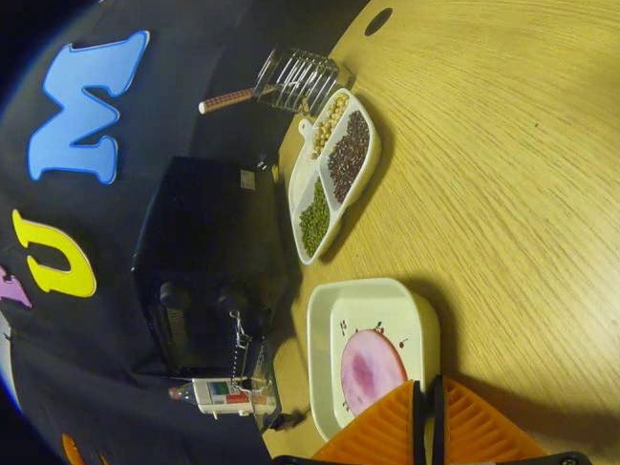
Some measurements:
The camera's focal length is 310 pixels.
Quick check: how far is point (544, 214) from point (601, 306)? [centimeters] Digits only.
4.7
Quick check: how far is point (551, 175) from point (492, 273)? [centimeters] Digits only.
5.5
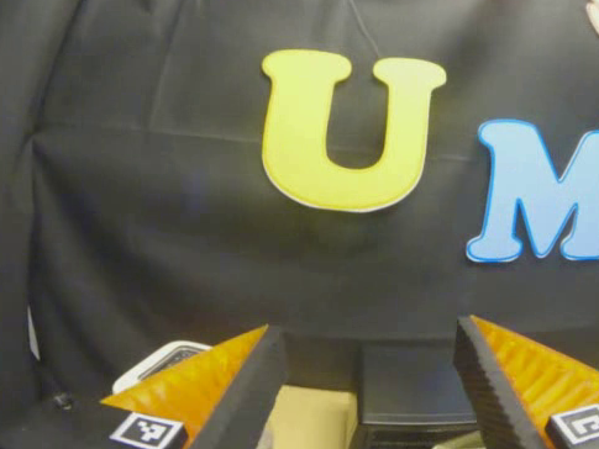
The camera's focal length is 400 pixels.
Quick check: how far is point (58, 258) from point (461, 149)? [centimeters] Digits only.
87.1
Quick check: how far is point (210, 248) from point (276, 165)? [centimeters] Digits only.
22.1
